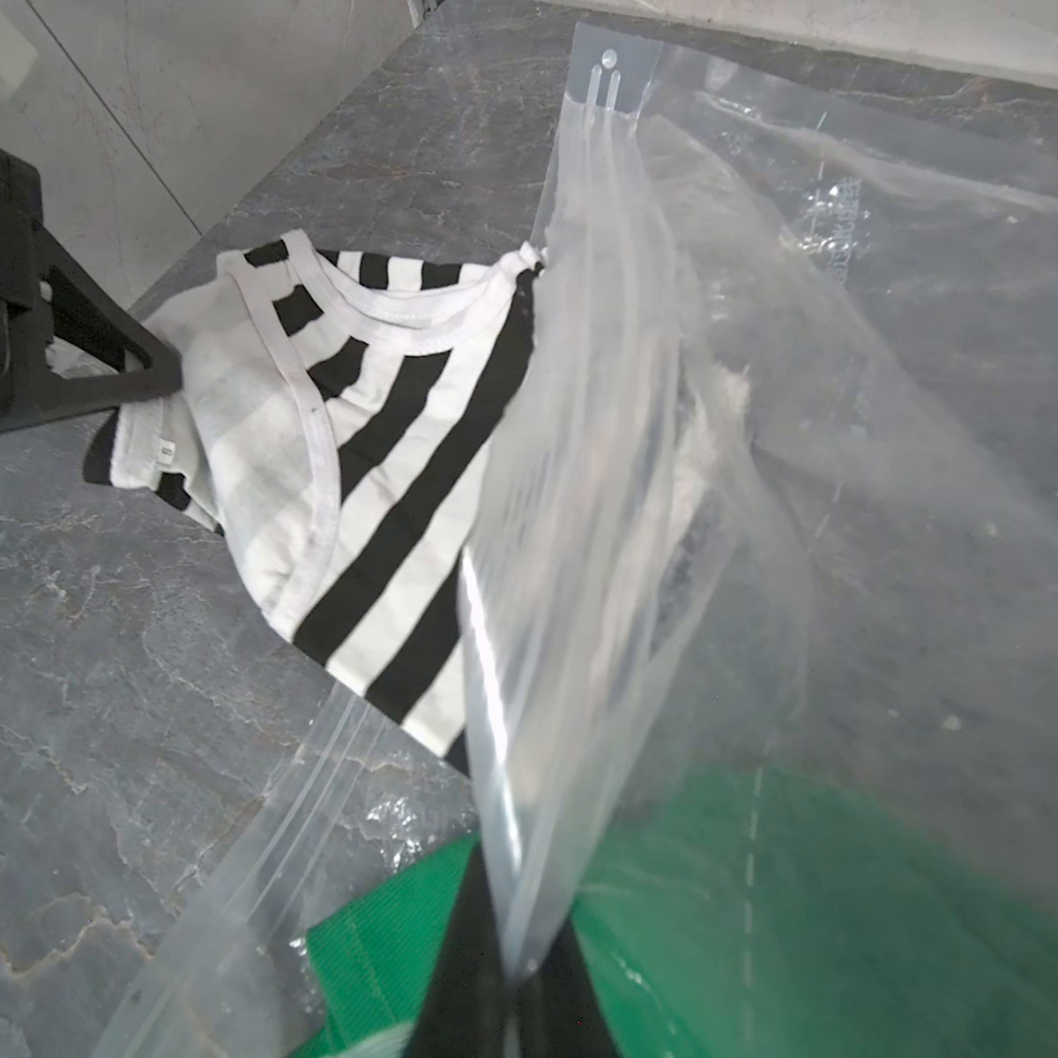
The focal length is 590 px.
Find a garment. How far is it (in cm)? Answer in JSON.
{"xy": [353, 361], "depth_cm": 28.8}
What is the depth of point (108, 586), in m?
0.285
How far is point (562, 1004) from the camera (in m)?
0.061
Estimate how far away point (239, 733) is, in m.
0.240
